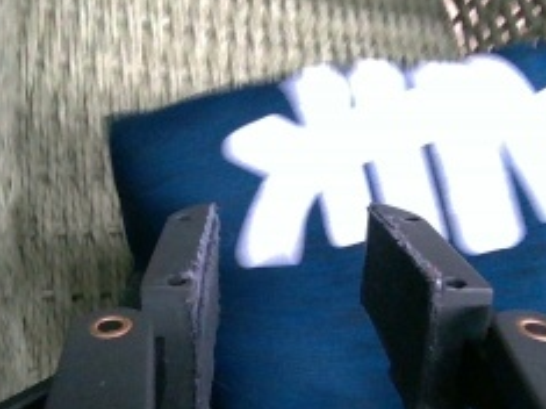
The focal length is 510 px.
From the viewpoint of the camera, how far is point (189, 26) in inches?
9.80

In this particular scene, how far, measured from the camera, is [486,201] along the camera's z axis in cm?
16.4

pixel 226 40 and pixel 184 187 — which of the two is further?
pixel 226 40

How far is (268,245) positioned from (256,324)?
23mm

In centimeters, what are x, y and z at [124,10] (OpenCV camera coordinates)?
(-7.1, -9.2, 23.6)

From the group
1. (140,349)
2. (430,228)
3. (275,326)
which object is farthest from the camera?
(275,326)

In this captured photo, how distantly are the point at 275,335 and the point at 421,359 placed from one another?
70 millimetres

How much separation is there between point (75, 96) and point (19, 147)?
0.034m

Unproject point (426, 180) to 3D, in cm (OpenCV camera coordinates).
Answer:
(4.8, -0.8, 16.2)

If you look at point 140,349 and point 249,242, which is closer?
point 140,349

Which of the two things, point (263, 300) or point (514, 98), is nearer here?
point (263, 300)

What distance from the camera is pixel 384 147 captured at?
0.163 metres

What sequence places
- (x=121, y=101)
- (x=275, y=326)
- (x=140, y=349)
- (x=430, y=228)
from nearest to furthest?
(x=140, y=349) < (x=430, y=228) < (x=275, y=326) < (x=121, y=101)

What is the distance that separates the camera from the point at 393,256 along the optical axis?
9.1 cm

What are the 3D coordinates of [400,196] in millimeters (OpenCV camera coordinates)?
(39, -2, 159)

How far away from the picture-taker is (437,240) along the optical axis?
8.9cm

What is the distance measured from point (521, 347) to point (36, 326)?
6.31 inches

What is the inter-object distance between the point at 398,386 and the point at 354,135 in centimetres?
9.3

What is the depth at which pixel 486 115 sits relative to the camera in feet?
0.558

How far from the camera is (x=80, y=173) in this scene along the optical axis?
0.658 feet

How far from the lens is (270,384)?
145 millimetres

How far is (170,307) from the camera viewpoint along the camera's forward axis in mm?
73

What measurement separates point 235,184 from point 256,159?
11 millimetres
